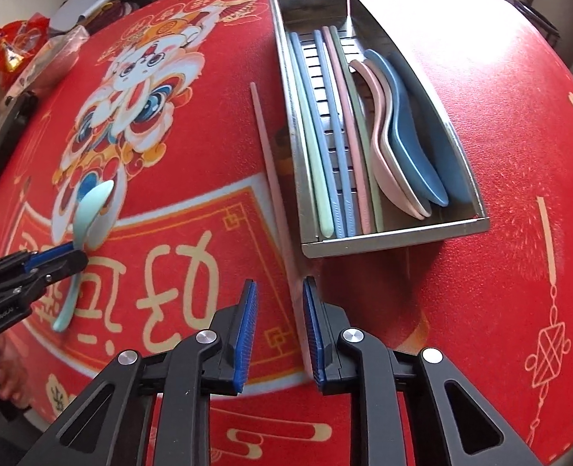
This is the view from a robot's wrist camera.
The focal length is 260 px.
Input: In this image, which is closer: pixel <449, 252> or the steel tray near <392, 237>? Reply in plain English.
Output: Looking at pixel <449, 252> and the steel tray near <392, 237>, the camera sits closer to the steel tray near <392, 237>.
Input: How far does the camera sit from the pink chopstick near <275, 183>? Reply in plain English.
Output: The camera is separated from the pink chopstick near <275, 183> by 167 millimetres.
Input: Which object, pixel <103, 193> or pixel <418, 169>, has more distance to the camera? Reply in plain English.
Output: Seen from the camera, of pixel <103, 193> and pixel <418, 169> the further one is pixel <103, 193>.
